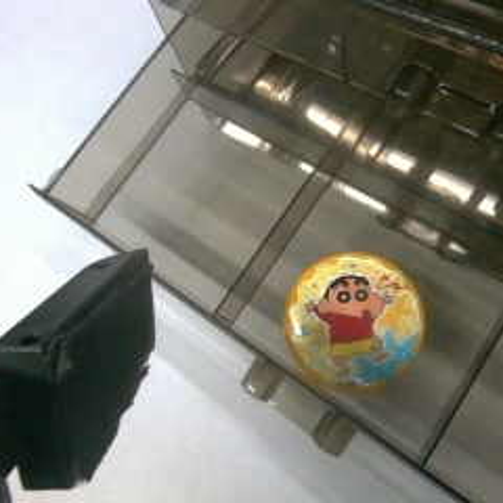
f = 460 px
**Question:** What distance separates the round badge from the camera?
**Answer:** about 14.2cm

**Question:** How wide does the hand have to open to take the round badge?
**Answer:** about 4.2cm

